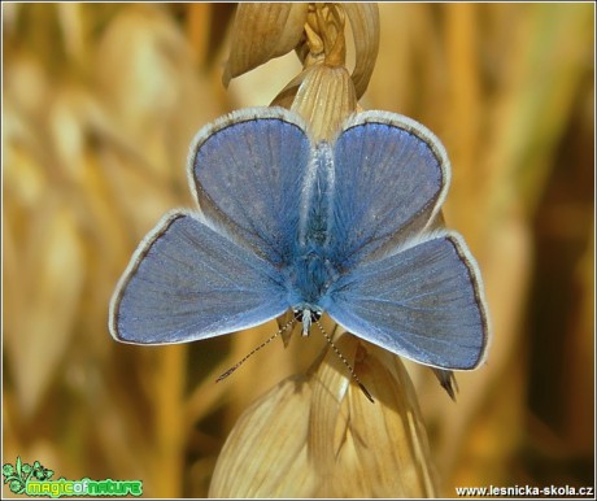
The blue butterfly sits 0.119 meters from the camera.
As far as I can tell, the spot at pixel (300,38) is 0.113 meters from the camera.
Relative to the camera, the spot at pixel (414,144) sits at a depth of 0.112 meters.
The range from the camera to the spot at pixel (360,223) is 0.116 meters.
